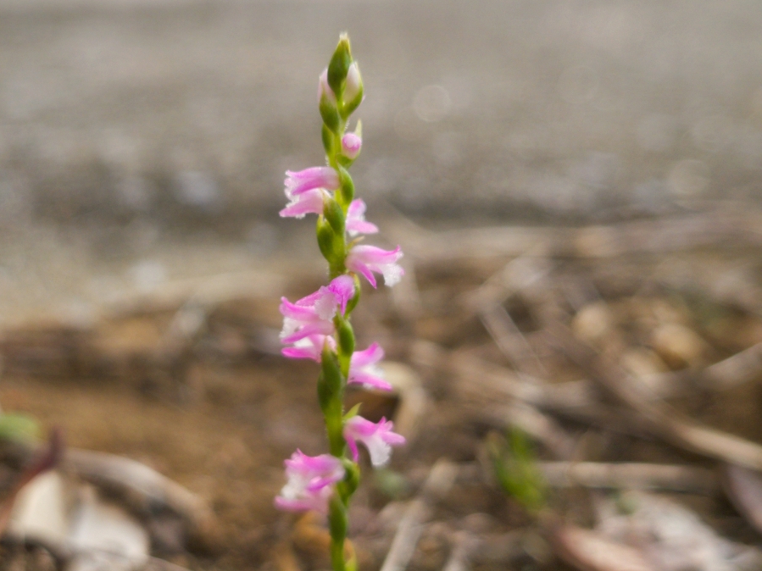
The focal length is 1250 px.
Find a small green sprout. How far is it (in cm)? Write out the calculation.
Location: (518, 469)
Opposite edges: (497, 434), (538, 511)
Apparent span = √((538 - 497)² + (511 - 434)²) = 87 px
Actual span ≈ 2.0 cm
Depth = focal length · actual span / apparent span = 1250 · 2.0 / 87 = 28.7 cm
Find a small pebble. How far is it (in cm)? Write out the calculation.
Location: (678, 345)
Opposite edges: (653, 334), (702, 355)
Apparent span = √((702 - 653)² + (355 - 334)²) = 53 px
Actual span ≈ 1.5 cm
Depth = focal length · actual span / apparent span = 1250 · 1.5 / 53 = 35.4 cm
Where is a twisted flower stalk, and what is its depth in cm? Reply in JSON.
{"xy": [338, 368], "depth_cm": 19.5}
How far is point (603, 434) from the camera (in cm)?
30.6
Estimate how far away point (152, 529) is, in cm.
26.4
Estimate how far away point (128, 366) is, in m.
0.32
